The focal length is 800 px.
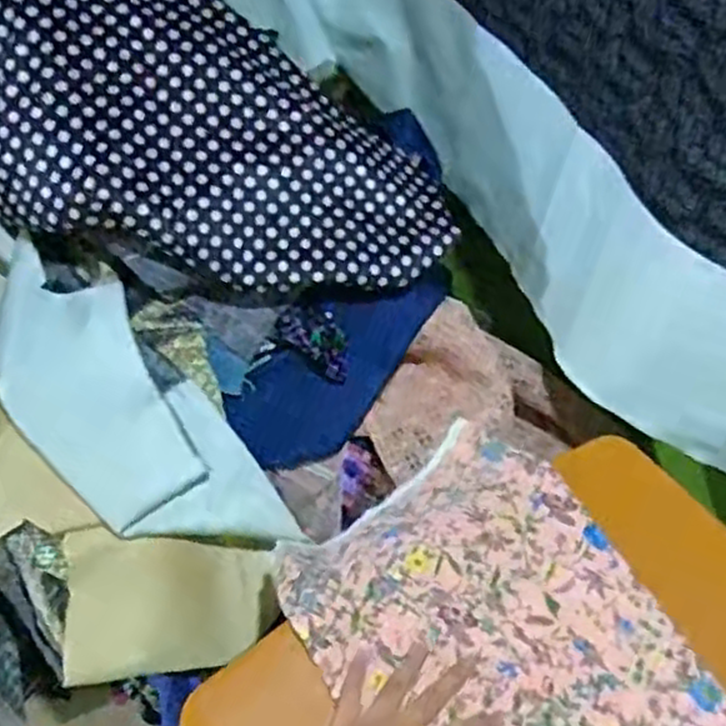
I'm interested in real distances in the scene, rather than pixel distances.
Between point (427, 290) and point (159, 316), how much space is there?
0.937 ft

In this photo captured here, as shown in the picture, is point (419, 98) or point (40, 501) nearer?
point (40, 501)

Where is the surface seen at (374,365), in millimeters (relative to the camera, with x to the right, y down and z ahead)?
(12, 3, 863)

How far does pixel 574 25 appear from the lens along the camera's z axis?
31.35 inches

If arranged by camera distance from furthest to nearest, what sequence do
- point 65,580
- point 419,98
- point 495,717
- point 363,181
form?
point 419,98 → point 363,181 → point 65,580 → point 495,717

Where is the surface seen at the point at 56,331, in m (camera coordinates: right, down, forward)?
(-0.327, -0.033, 0.849)

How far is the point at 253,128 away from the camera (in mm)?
829

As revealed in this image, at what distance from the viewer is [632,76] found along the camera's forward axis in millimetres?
742

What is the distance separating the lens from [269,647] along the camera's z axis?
0.587 m

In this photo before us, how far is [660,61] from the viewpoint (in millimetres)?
705

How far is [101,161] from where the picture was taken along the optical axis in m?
0.764

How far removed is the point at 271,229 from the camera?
81.9cm

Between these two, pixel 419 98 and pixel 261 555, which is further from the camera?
pixel 419 98

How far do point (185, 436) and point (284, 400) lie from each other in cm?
11.4

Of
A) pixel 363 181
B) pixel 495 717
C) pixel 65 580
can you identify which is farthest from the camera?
pixel 363 181

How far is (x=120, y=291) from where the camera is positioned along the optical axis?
0.854 metres

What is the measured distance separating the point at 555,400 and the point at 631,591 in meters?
0.401

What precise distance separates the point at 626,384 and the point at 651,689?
354mm

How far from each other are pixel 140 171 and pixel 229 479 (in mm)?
309

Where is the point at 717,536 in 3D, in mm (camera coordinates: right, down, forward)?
(327, 161, 746)

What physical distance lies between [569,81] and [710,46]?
0.179 metres

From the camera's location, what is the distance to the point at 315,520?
0.874 m
